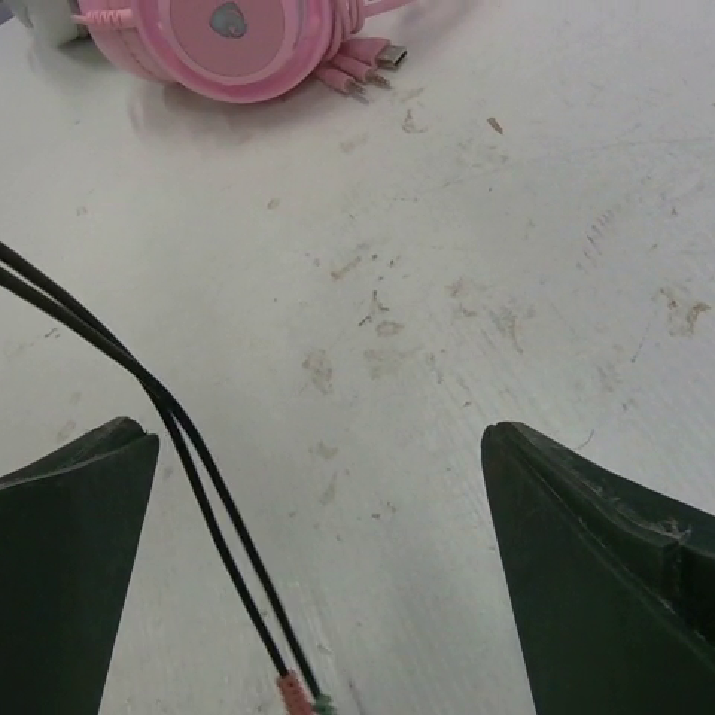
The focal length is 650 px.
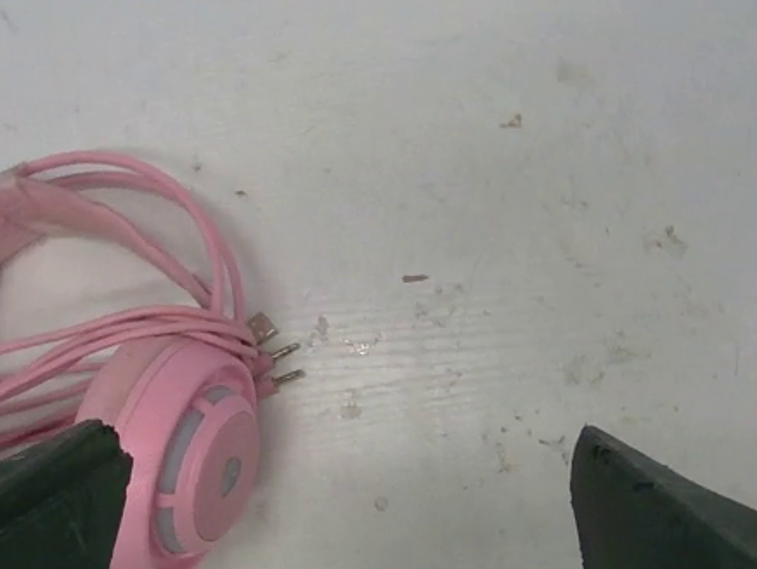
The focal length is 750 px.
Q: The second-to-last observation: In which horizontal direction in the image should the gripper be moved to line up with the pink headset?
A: left
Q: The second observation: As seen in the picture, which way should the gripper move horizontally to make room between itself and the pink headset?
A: right
